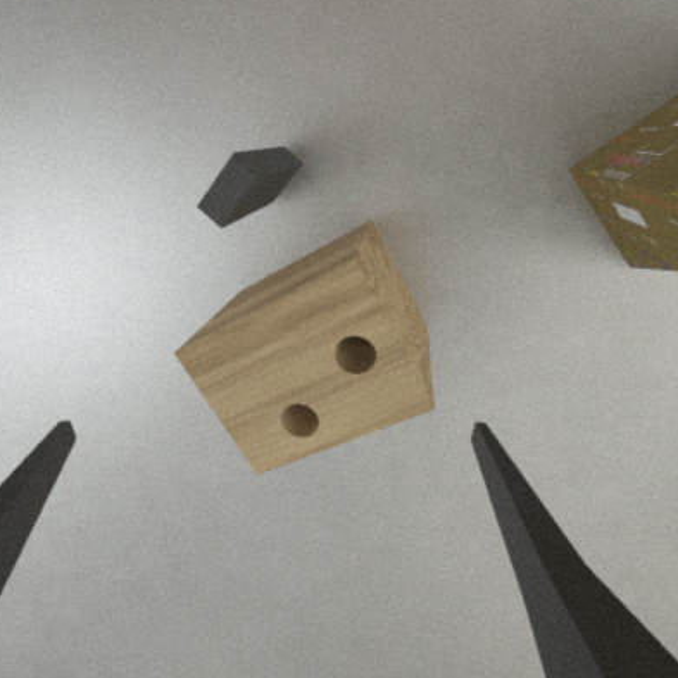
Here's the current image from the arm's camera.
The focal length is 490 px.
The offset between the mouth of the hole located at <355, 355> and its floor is 2 cm.
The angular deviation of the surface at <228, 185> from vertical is 89 deg.
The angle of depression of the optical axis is 66 deg.
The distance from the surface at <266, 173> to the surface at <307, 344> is 5 cm.
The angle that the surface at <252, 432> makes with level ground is 0 deg.
